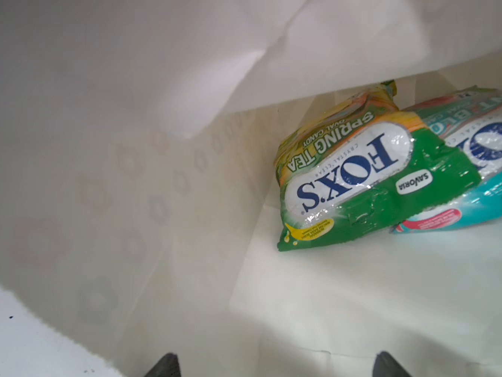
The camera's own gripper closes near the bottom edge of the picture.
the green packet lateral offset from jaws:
Right by 6 cm
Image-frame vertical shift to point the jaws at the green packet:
Up
